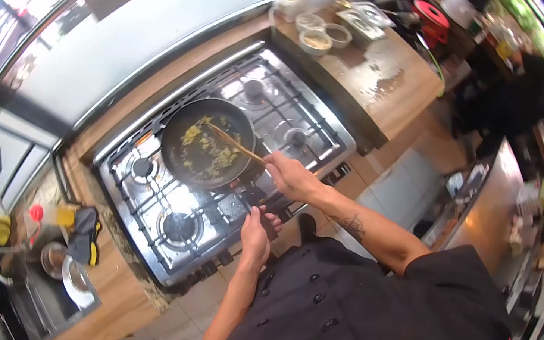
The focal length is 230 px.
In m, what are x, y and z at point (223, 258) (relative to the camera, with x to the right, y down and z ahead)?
(-0.155, 0.288, 0.704)

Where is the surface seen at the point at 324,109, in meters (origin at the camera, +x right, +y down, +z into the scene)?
(0.181, -0.207, 0.759)

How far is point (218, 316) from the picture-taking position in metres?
0.41

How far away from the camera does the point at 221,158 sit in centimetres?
66.8

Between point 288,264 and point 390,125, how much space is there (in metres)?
0.58

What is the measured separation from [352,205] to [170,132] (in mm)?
548

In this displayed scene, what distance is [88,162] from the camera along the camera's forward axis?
65.6cm

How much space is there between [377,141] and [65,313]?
151.7 cm

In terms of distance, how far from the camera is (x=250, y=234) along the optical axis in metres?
0.50

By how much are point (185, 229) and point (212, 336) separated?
352 mm

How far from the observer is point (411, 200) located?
4.998ft

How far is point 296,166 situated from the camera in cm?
52.5

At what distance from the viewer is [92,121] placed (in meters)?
0.64

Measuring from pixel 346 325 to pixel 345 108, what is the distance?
783mm

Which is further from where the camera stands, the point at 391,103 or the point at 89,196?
the point at 391,103

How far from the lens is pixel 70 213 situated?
0.57m

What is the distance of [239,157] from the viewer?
0.68m

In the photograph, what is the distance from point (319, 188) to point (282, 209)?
0.28 metres

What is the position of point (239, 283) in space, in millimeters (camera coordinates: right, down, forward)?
(-66, 239, 441)
